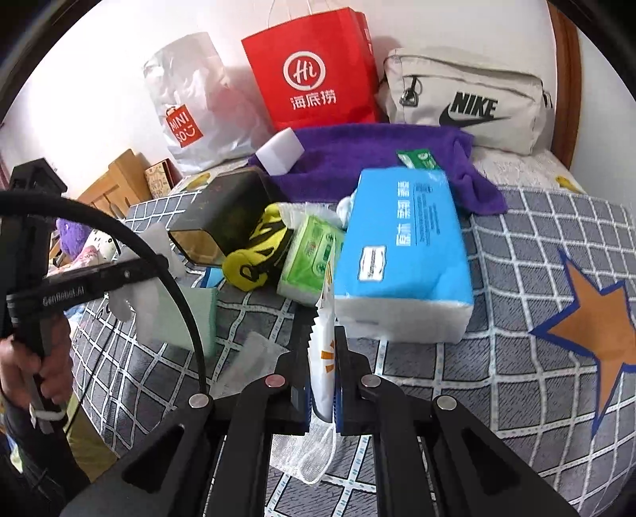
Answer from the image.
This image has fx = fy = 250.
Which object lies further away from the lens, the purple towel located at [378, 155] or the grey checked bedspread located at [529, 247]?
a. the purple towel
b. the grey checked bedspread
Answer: a. the purple towel
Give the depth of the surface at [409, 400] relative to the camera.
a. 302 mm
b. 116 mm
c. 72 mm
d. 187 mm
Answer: c. 72 mm
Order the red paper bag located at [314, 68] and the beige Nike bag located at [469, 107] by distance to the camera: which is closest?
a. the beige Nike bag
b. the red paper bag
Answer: a. the beige Nike bag
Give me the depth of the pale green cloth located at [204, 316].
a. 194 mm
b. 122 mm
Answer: a. 194 mm
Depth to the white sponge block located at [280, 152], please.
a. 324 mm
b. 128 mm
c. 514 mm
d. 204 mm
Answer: a. 324 mm
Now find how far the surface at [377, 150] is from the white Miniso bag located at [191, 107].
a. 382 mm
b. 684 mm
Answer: a. 382 mm
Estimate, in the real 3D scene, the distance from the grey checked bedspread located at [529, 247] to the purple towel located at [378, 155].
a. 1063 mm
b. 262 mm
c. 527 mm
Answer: b. 262 mm
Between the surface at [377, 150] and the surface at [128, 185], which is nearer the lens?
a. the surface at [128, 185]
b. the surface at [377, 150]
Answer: b. the surface at [377, 150]
